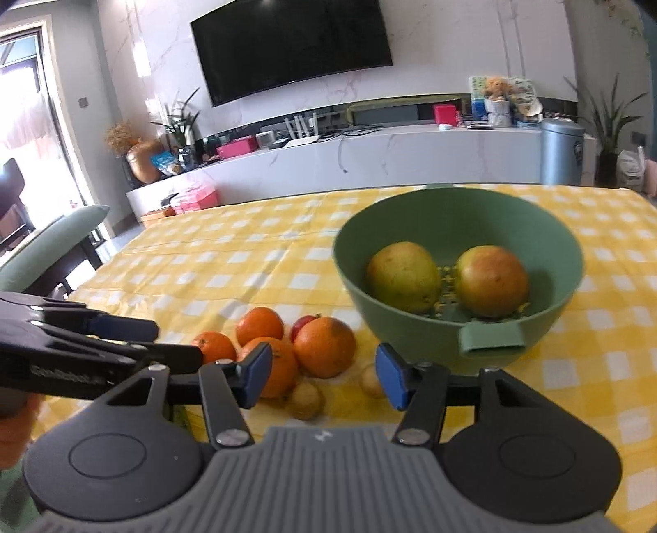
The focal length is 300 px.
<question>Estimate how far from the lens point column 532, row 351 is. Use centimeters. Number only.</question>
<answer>20</answer>
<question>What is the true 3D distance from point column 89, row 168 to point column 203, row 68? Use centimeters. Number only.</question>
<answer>136</answer>
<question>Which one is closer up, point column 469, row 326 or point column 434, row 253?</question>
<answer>point column 469, row 326</answer>
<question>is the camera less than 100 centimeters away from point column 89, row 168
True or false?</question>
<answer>False</answer>
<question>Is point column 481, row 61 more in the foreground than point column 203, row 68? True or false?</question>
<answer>True</answer>
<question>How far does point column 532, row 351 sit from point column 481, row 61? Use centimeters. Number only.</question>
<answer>186</answer>
